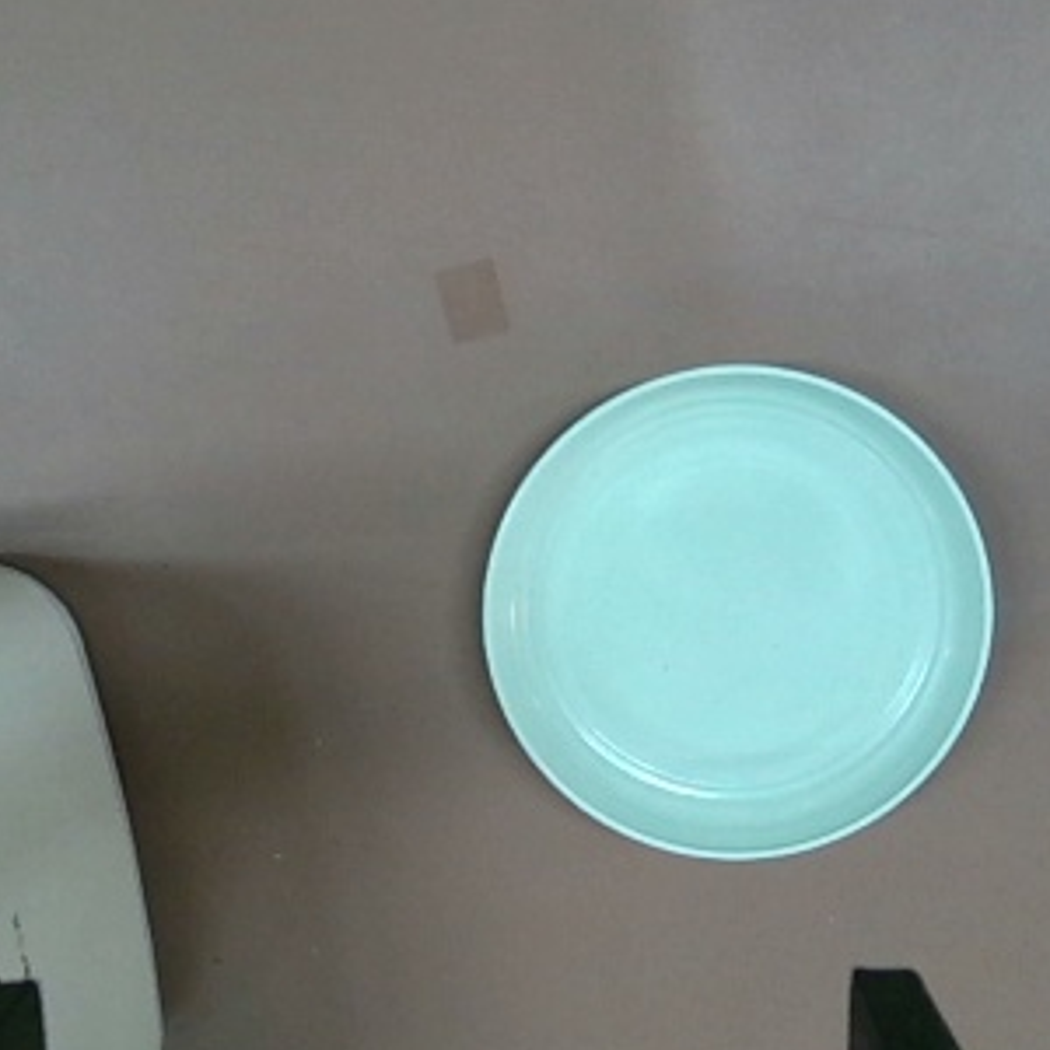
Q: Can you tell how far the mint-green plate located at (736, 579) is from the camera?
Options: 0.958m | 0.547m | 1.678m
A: 0.547m
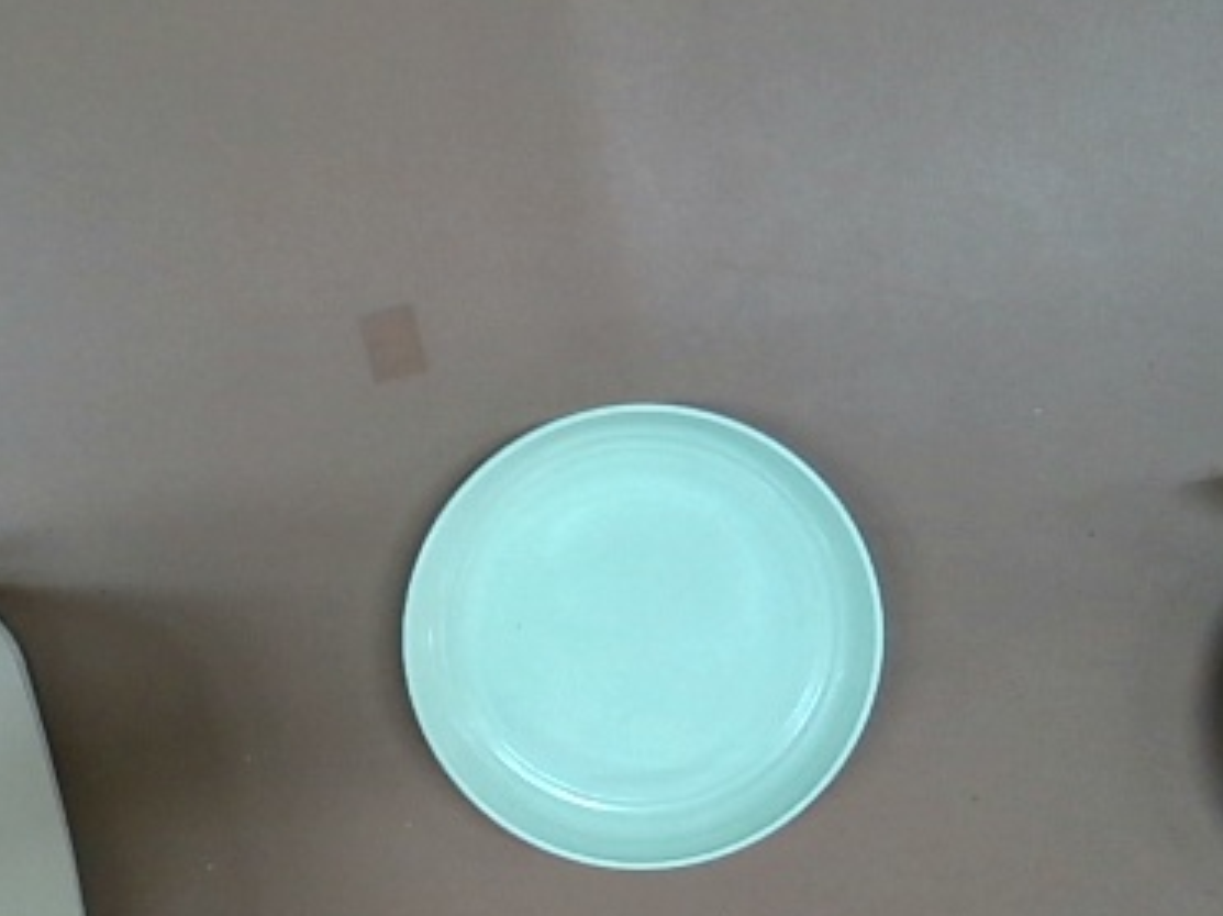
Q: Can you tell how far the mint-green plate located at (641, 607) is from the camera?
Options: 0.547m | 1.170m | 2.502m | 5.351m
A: 0.547m
